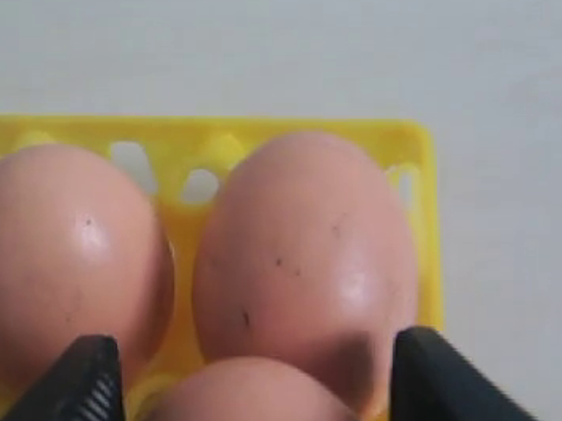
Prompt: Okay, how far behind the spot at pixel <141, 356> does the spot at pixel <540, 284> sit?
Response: 55 millimeters

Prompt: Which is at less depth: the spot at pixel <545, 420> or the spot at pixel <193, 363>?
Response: the spot at pixel <193, 363>

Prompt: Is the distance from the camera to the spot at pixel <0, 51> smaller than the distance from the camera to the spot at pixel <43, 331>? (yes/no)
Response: no

